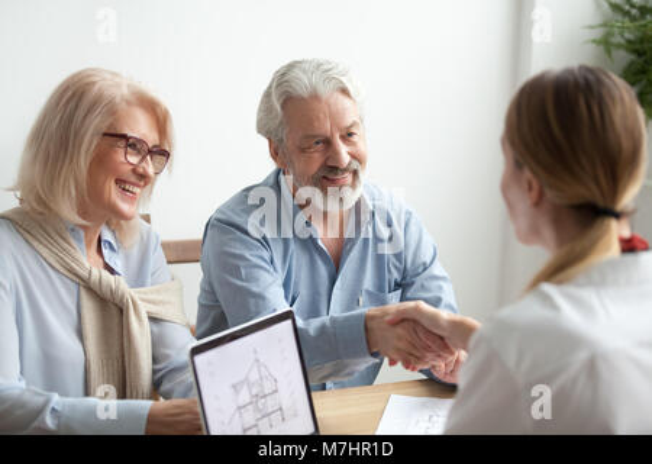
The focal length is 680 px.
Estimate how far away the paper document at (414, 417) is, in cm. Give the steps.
Edges: (382, 414), (446, 419)
Real size ≈ 13.1 cm
Size in pixels = √((446 - 382)² + (419 - 414)²) = 64 px
Depth = focal length · real size / size in pixels = 680 · 13.1 / 64 = 139.2 cm
